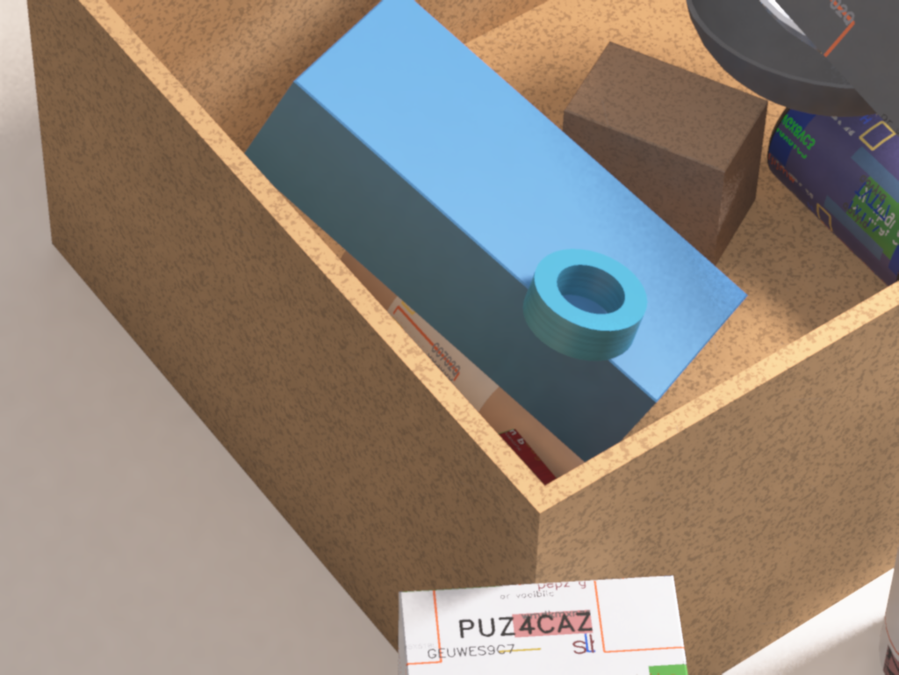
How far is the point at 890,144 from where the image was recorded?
1.771 meters

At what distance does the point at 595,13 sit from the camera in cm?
192.4

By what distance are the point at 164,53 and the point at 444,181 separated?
0.637ft

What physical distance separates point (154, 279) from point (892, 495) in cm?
36.5

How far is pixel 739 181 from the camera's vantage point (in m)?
1.793

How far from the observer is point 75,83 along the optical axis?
167.9cm

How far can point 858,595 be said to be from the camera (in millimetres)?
1695

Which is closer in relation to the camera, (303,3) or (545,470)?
(545,470)

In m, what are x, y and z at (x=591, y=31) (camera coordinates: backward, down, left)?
(-1.916, -0.164, -0.076)

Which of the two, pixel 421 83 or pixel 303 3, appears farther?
pixel 303 3

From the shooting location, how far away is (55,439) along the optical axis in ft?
5.718

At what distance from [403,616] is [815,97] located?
0.394 metres

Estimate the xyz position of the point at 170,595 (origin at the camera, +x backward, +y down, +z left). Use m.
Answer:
(-1.687, 0.121, 0.131)

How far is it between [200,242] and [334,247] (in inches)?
7.51

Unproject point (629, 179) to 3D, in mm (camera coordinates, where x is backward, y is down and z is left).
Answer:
(-1792, -79, -90)

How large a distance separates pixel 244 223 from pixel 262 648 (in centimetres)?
21.5

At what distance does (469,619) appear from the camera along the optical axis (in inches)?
57.74

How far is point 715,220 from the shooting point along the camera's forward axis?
5.852 feet

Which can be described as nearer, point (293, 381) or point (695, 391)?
point (293, 381)

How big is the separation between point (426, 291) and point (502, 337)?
4.2cm

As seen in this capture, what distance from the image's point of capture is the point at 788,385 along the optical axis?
150.9cm
